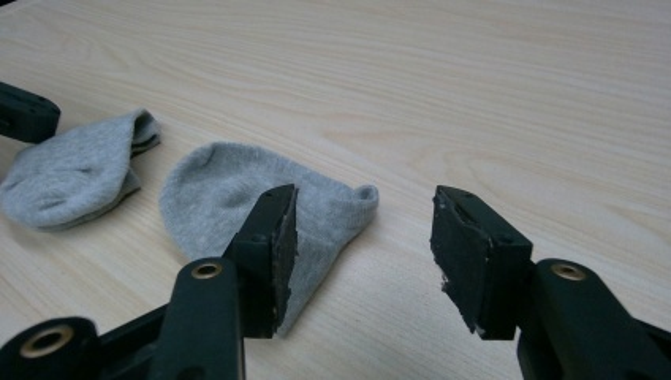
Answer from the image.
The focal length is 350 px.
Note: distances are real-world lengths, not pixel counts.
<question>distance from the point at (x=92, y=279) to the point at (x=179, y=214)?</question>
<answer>52 millimetres</answer>
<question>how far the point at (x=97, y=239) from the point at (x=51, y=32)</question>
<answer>323 millimetres</answer>
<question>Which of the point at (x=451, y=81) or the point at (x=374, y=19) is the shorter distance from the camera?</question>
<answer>the point at (x=451, y=81)</answer>
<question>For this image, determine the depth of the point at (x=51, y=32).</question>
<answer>367 millimetres</answer>
